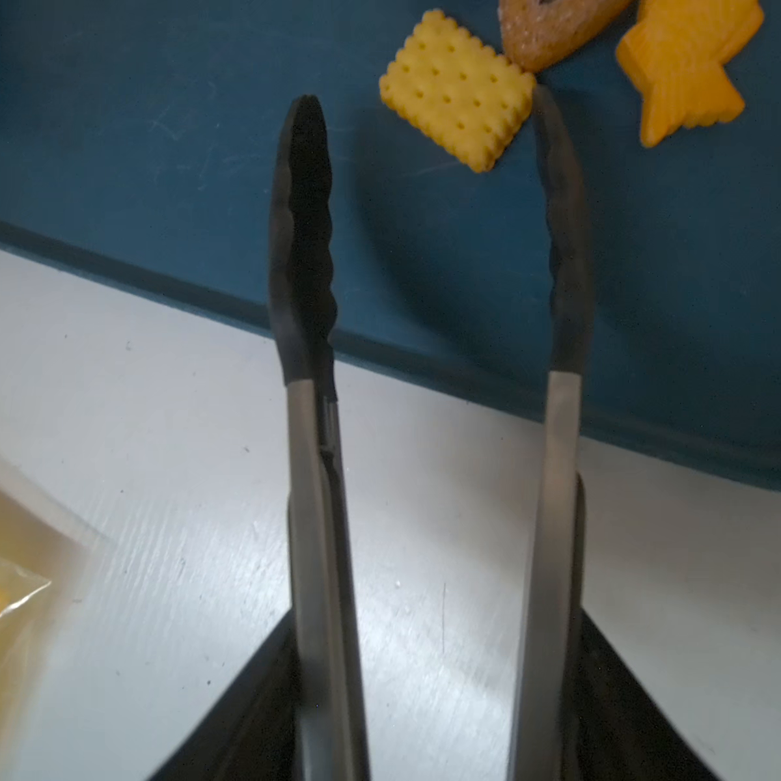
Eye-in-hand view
### The square cracker at (458, 92) sideways from the fingers: how far?
Right by 0.009 m

### How deep is the square cracker at (458, 92) relative to the fingertips, in the gripper's pointing direction?
A. 0.108 m
B. 0.069 m
A.

